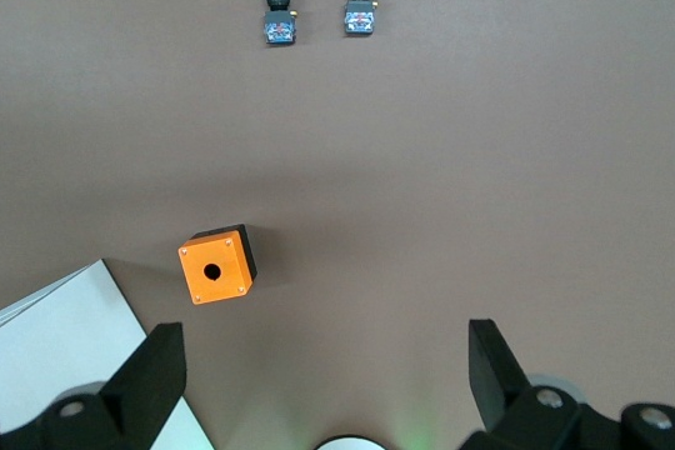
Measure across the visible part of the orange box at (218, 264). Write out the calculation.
Actual size ≈ 8.8 cm
Endpoints: (184, 274), (251, 256)
Size in the image = √((251 - 184)² + (274 - 256)²) = 69 px
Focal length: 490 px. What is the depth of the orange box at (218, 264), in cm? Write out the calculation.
Distance = focal length · actual size / size in the image = 490 · 8.8 / 69 = 62.5 cm
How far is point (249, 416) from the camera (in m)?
0.718
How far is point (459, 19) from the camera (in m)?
0.620
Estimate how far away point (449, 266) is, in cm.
67.2
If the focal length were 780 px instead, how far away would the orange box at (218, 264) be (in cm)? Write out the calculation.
Distance = focal length · actual size / size in the image = 780 · 8.8 / 69 = 99.5 cm
